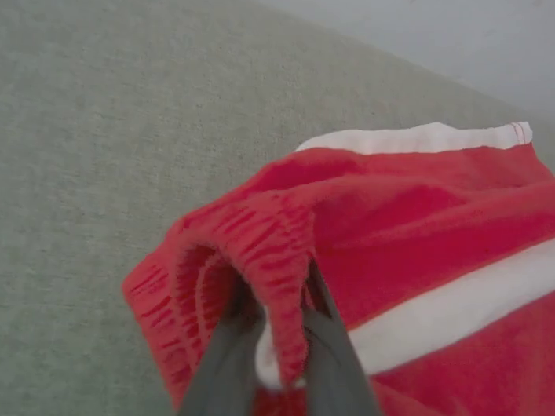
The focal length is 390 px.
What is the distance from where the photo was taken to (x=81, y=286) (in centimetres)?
12.6

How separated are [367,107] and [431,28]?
0.268 meters

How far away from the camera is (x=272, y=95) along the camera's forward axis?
20.3cm

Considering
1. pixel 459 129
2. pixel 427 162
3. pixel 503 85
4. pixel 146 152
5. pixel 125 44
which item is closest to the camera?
pixel 146 152

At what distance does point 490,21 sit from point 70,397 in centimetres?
49.0

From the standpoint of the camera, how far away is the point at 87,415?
11.1cm

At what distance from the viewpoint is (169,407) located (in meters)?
0.118

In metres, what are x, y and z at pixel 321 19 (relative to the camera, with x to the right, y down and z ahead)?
(0.048, -0.207, 0.419)

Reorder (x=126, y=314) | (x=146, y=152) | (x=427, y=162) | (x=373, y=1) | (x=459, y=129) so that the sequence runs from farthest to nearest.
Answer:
1. (x=373, y=1)
2. (x=459, y=129)
3. (x=427, y=162)
4. (x=146, y=152)
5. (x=126, y=314)

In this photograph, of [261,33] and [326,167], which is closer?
[326,167]

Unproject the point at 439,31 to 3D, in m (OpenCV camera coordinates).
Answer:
(0.181, -0.199, 0.423)

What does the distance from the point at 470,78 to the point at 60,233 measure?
50.0 centimetres

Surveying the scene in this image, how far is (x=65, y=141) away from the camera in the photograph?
0.150m

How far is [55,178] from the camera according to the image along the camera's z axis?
142mm

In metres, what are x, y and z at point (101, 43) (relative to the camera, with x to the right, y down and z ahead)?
(-0.083, -0.077, 0.183)

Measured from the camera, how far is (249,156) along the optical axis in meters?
0.175

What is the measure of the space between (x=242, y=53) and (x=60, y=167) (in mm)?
115

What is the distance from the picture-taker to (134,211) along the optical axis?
5.70 inches

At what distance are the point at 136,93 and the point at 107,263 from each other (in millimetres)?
81

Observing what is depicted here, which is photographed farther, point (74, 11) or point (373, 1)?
point (373, 1)

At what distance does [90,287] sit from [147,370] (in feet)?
0.107

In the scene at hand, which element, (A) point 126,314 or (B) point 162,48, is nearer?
(A) point 126,314

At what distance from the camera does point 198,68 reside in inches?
7.68
